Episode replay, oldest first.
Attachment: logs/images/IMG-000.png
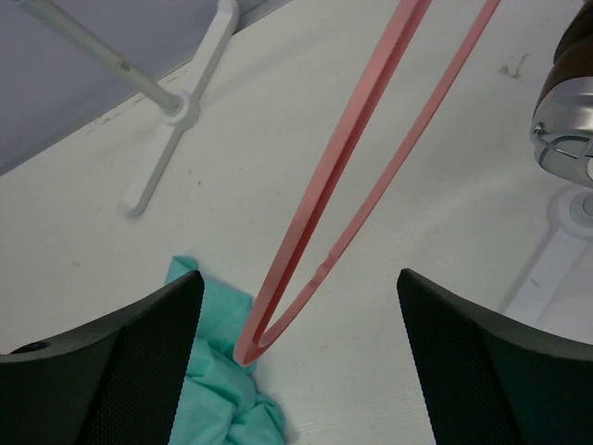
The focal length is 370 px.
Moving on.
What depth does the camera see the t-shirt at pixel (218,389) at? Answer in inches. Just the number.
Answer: 16.8
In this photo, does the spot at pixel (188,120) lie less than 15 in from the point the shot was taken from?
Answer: No.
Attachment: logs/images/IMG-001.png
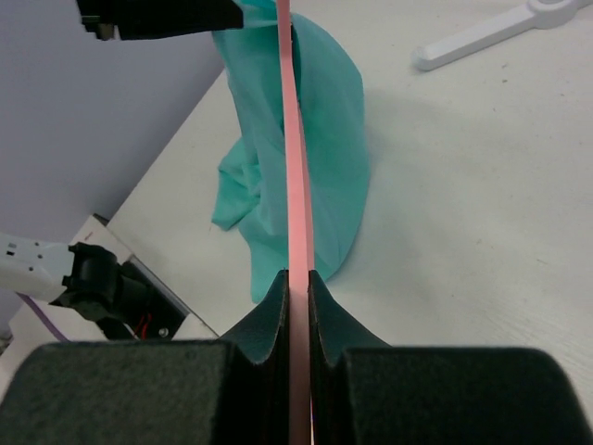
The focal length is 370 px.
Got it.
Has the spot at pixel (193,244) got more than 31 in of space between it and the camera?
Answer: No.
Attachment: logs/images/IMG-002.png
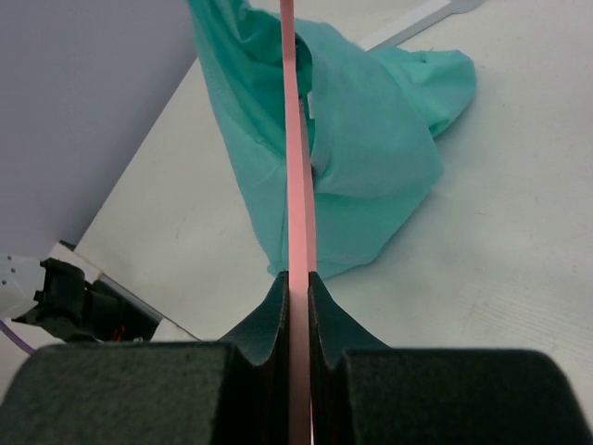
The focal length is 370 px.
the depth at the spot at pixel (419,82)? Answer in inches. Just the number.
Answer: 17.0
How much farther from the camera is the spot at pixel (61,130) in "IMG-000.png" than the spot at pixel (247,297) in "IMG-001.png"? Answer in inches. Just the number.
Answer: 6.5
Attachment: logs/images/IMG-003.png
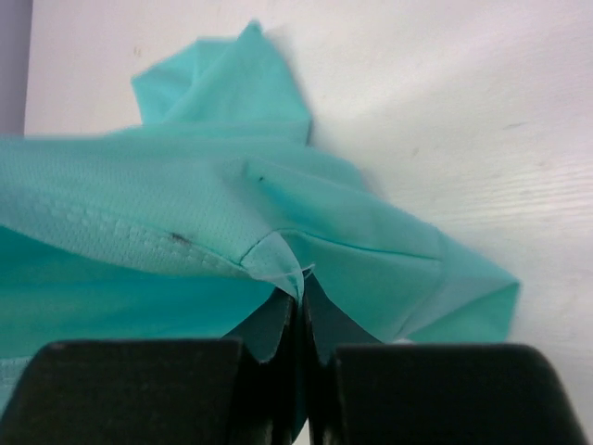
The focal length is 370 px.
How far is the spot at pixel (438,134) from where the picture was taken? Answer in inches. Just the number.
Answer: 10.1
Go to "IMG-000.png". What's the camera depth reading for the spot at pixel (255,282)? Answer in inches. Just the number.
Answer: 19.6
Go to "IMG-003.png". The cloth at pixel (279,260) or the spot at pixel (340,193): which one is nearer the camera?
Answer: cloth at pixel (279,260)
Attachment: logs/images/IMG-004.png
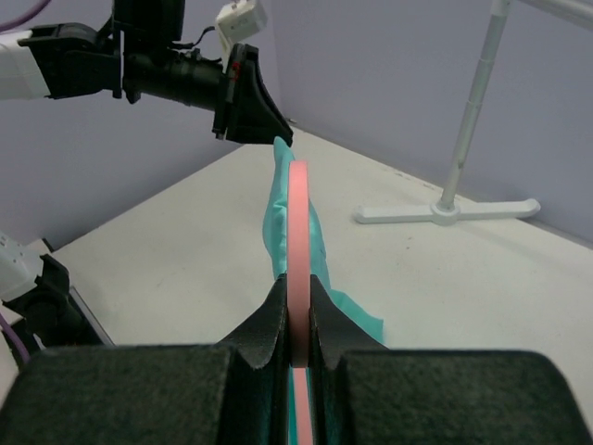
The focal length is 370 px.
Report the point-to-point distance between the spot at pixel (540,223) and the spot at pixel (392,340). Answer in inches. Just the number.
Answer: 17.0
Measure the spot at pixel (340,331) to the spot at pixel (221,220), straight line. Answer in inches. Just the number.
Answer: 29.4
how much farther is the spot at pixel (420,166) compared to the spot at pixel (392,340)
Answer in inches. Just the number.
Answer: 12.8
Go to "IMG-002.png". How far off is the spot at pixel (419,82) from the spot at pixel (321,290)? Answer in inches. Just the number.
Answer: 15.3
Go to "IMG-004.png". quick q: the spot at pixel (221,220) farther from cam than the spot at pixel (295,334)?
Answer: Yes.
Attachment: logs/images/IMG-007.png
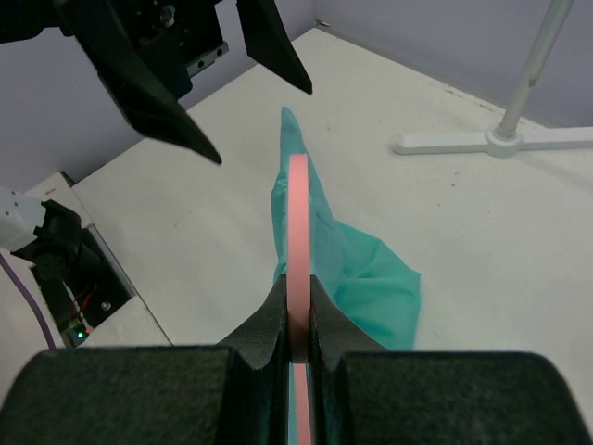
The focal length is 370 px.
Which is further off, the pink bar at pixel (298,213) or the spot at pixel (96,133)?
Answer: spot at pixel (96,133)
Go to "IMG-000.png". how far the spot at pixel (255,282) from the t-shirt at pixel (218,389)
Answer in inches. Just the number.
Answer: 5.5
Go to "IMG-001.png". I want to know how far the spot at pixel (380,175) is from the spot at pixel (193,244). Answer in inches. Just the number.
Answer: 12.8
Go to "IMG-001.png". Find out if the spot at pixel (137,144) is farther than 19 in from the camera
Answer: Yes.
